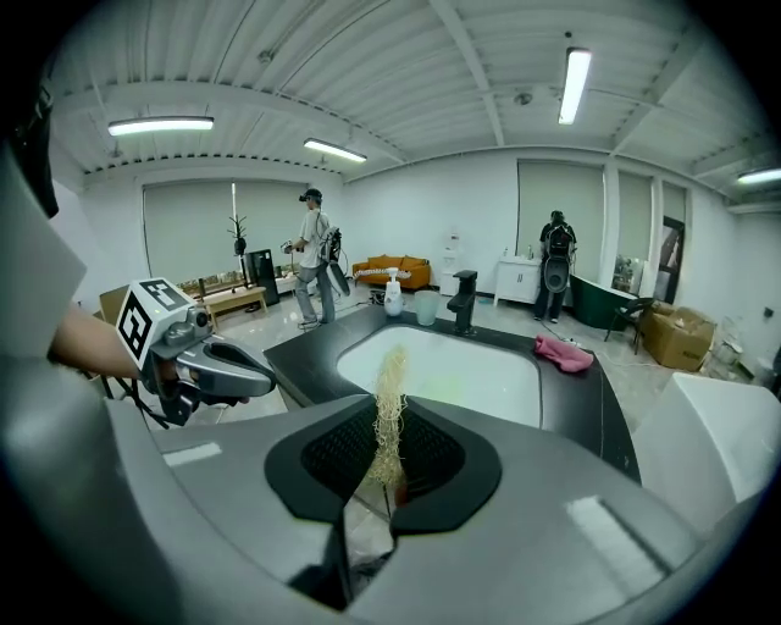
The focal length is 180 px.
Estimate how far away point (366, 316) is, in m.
0.681
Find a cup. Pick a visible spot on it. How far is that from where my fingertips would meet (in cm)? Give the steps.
Where the fingertips would meet: pixel (379, 392), depth ≈ 10.7 cm
Cup: pixel (427, 308), depth ≈ 57.1 cm
Forward = object depth − fingertip depth = 57.1 − 10.7 = 46.4 cm
Right of the fingertips ≈ 12.3 cm
Down from the fingertips ≈ -4.6 cm
Distance = √(forward² + right² + down²) = √(46.4² + 12.3² + (-4.6)²) = 48.2 cm
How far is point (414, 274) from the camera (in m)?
3.537
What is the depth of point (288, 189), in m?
3.522
